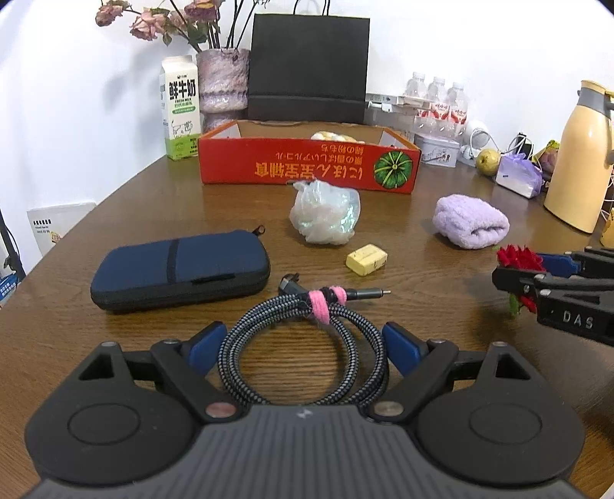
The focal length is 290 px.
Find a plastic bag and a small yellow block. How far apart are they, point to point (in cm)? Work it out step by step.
Plastic bag: pixel (325, 213), depth ≈ 23.7 cm
Small yellow block: pixel (365, 260), depth ≈ 23.2 cm
Difference across the image ≈ 5.1 cm
Depth difference = 23.7 - 23.2 = 0.5 cm
Straight-line distance = sqrt(difference across the image^2 + depth difference^2) = sqrt(5.1^2 + 0.5^2) = 5.1 cm
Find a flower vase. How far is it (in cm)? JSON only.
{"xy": [222, 68], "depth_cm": 48.6}
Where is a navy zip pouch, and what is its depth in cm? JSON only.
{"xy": [207, 267], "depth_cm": 19.0}
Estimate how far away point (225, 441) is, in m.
0.047
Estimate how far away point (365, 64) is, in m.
0.496
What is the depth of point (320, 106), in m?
0.556
